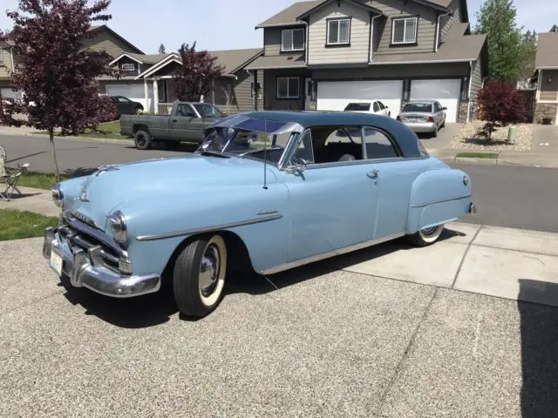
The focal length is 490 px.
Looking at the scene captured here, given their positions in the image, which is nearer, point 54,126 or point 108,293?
point 108,293

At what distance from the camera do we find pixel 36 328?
149 inches

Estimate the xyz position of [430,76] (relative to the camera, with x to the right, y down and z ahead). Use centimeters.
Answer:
(788, -692, 2534)

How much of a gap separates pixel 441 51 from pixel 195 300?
2504cm

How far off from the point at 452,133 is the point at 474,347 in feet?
64.8

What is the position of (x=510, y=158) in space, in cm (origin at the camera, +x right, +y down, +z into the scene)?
(738, -163, 1552)

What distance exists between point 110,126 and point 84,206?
2506 centimetres

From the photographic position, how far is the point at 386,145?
5.45m

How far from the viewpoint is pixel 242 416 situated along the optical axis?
277 cm

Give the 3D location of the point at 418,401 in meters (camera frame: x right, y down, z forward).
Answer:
(0.84, 1.16, 2.94)

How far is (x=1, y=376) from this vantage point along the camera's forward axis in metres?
3.12

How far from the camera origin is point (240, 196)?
3.97 metres

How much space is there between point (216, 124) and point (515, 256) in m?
3.76

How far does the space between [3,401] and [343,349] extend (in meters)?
2.19

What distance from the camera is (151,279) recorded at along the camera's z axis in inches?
139

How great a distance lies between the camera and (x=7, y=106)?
32.2ft

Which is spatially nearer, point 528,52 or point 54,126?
point 54,126

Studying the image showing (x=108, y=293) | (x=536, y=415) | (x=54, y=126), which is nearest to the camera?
(x=536, y=415)

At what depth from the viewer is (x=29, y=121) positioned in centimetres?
1007

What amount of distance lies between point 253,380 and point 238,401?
0.24m

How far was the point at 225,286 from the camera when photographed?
466cm

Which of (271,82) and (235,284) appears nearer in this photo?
(235,284)

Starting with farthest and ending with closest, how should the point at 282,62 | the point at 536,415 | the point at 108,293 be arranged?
the point at 282,62
the point at 108,293
the point at 536,415
